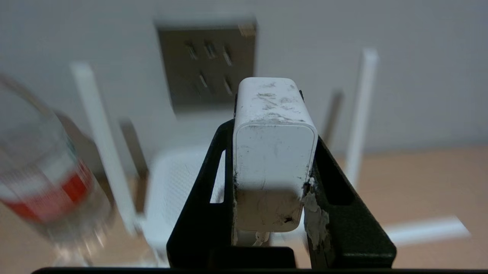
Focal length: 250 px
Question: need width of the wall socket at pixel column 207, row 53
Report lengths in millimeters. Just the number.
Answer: 87

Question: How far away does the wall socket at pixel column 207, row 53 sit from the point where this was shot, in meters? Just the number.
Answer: 0.238

